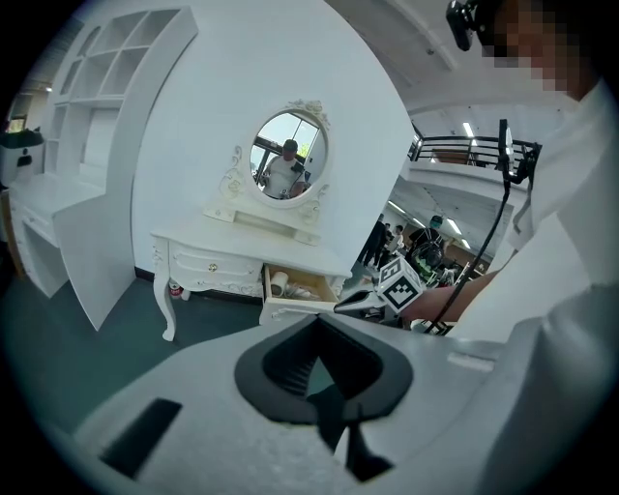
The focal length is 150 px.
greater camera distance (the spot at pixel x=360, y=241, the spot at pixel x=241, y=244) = The spot at pixel x=360, y=241
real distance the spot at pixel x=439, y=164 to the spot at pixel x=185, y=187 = 397.4 centimeters
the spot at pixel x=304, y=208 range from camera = 98.8 centimeters
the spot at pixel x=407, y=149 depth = 105.3 centimeters
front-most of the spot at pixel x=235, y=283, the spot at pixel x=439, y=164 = The spot at pixel x=235, y=283
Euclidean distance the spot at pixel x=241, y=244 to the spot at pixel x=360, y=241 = 104.8 centimeters
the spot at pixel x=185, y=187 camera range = 68.2 centimeters
